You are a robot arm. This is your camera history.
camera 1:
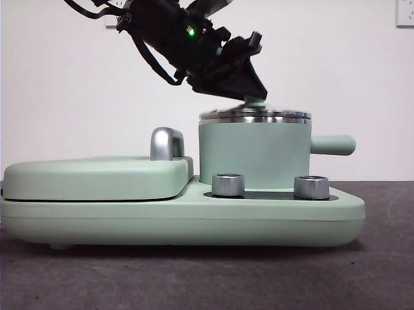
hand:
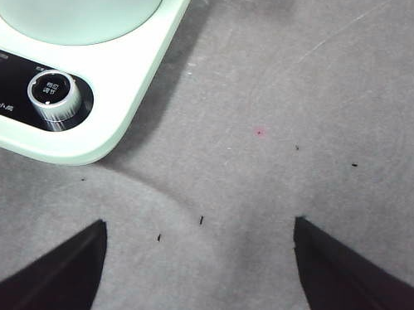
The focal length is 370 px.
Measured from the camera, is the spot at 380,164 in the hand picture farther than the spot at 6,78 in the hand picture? yes
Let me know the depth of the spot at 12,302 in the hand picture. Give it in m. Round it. 0.08
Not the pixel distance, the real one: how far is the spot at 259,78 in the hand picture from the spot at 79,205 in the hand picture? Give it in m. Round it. 0.21
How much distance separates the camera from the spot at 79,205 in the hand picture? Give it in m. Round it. 0.31
